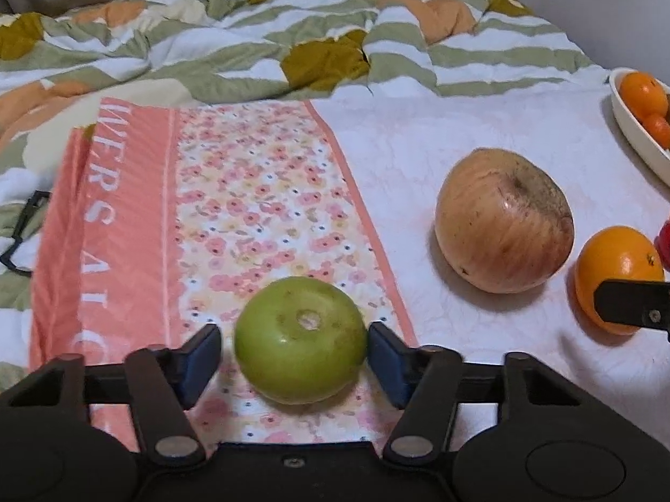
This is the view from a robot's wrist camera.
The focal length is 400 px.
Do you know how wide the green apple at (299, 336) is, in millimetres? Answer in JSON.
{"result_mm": 48}
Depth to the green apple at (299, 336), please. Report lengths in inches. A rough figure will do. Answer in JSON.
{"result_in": 5}
